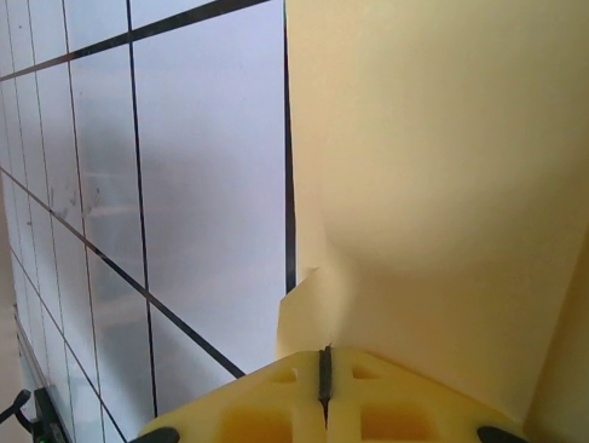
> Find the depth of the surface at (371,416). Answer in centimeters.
7.1 cm
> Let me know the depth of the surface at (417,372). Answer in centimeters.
8.0 cm
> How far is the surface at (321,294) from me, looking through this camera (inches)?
3.9 in
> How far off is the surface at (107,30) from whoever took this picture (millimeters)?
195 mm
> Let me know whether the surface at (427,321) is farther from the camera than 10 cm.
No
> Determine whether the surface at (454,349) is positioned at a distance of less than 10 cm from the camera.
Yes
